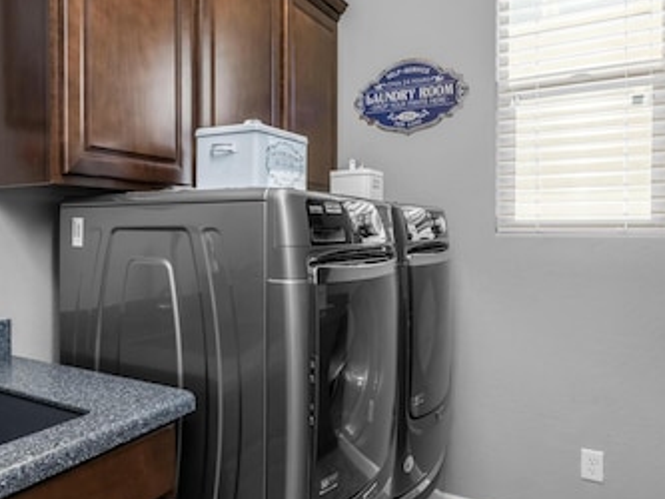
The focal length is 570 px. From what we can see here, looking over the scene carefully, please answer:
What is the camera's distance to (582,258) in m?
2.43

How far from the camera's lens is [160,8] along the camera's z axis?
1637mm

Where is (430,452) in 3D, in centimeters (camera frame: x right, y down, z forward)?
(34, 75, 221)

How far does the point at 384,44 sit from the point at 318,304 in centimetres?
179

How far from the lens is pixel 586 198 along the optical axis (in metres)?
2.43

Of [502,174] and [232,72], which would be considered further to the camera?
[502,174]

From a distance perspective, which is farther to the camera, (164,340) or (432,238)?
(432,238)

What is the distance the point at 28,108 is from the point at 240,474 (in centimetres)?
105

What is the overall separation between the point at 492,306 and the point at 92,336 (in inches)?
66.5

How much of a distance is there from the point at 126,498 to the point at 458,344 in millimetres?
1831

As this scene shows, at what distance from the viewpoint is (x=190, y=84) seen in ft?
5.82

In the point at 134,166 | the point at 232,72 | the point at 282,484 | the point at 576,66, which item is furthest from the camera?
the point at 576,66

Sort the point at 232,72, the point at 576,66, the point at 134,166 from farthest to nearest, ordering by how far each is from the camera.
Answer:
the point at 576,66
the point at 232,72
the point at 134,166

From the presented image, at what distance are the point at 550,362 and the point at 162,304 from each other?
1.71 m

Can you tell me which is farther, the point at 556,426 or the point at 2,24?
the point at 556,426

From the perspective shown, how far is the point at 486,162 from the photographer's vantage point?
101 inches

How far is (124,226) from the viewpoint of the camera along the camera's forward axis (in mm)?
1472

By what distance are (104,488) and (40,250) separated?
0.95m

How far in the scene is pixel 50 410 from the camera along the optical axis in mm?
1161

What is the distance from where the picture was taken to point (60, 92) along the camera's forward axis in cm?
131

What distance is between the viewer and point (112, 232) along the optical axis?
149cm

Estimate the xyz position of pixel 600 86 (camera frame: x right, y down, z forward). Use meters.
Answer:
(1.00, -0.63, 2.41)

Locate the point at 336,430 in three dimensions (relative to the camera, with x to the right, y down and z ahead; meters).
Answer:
(0.00, 0.44, 1.42)
